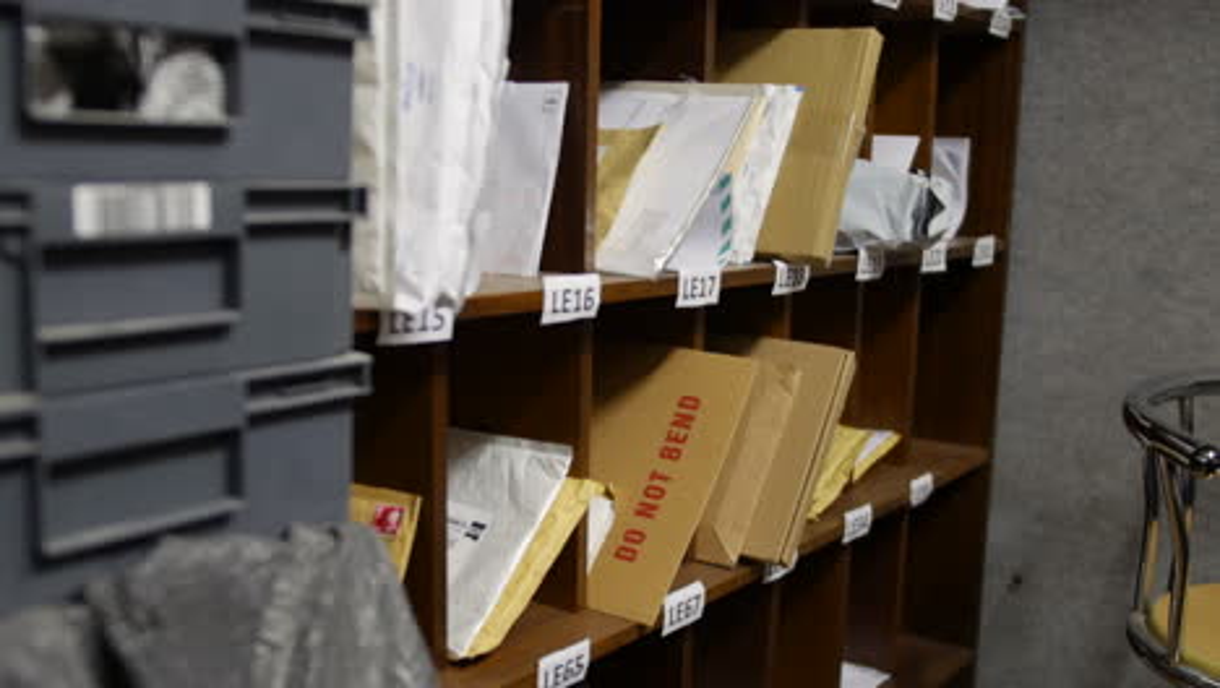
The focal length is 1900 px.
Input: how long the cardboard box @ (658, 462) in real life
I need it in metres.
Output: 0.33 m
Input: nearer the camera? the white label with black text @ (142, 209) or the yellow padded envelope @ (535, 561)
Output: the white label with black text
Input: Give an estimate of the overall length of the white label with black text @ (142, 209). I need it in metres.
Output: 0.10 m
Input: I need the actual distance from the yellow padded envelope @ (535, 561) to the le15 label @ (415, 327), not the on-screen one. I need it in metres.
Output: 0.39 m
